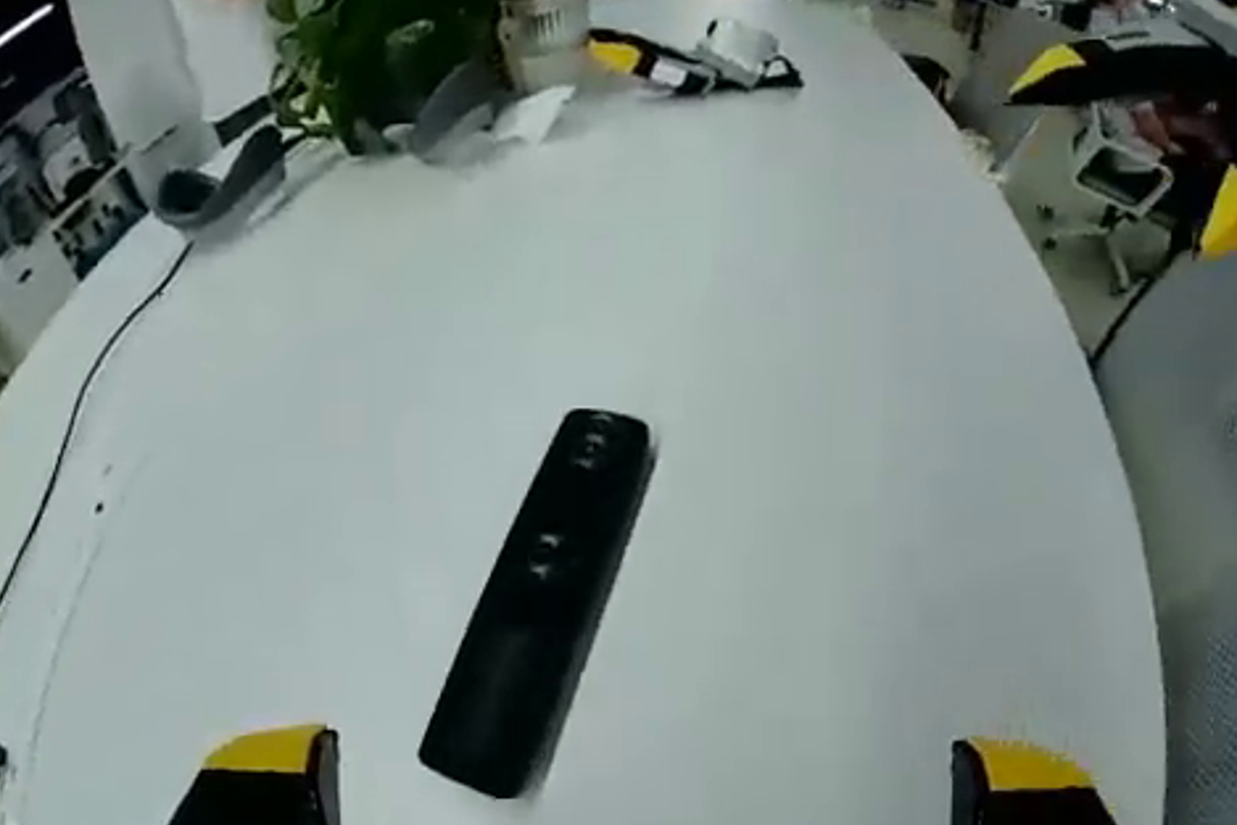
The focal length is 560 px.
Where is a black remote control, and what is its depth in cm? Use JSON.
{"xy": [531, 628], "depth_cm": 17.5}
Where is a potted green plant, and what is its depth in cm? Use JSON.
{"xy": [362, 64], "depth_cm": 37.5}
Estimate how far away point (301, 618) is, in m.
0.191
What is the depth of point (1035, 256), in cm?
31.1
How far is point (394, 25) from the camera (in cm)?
36.0
